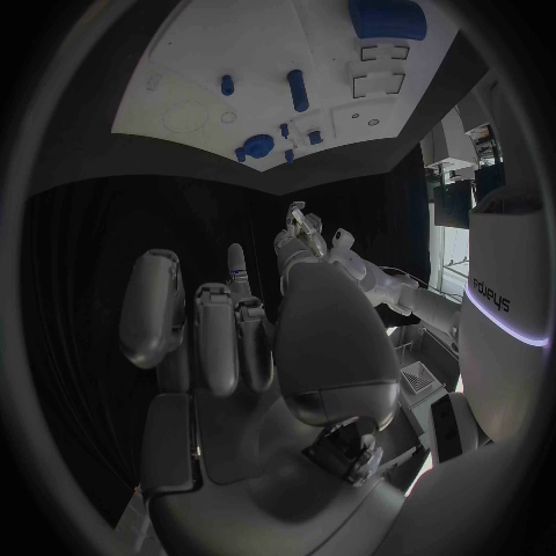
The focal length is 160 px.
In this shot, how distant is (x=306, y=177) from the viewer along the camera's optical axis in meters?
0.59

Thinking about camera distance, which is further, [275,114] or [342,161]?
[342,161]

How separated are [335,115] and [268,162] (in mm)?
221

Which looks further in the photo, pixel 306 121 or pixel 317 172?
pixel 317 172

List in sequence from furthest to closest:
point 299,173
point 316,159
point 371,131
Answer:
1. point 299,173
2. point 316,159
3. point 371,131

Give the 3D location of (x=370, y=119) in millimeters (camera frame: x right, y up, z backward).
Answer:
(177, 233, -199)

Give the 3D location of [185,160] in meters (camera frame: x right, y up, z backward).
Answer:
(-0.182, 0.193, -0.257)

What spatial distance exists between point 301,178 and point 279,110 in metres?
0.45

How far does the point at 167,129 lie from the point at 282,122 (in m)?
0.18

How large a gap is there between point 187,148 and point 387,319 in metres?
1.60

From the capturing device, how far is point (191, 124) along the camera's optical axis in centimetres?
16.6

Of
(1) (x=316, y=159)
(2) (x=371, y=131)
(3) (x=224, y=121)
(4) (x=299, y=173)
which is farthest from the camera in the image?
(4) (x=299, y=173)

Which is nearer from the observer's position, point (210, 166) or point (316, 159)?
point (210, 166)

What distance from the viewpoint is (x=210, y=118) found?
169mm

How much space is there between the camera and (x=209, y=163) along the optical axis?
1.014ft

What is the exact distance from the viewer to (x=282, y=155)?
0.36 m

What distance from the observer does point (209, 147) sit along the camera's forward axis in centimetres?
24.1

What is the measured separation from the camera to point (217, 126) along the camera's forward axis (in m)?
0.19

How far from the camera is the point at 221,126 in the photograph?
0.641 ft

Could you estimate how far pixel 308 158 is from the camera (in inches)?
15.64

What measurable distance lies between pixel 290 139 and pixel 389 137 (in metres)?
0.25

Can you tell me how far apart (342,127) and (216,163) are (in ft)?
0.94

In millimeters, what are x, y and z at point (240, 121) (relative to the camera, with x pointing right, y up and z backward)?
(-53, 196, -194)
